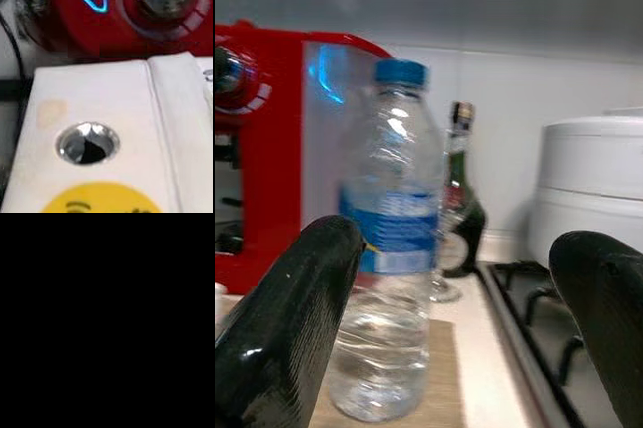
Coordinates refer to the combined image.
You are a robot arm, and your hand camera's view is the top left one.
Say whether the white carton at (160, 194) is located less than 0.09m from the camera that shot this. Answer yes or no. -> Yes
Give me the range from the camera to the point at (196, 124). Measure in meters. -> ~0.072m
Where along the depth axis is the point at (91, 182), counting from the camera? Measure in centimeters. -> ~6.6cm
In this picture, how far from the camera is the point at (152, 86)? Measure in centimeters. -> ~7.9cm
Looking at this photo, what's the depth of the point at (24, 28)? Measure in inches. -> ~14.0in
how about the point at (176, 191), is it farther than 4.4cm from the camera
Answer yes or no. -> Yes
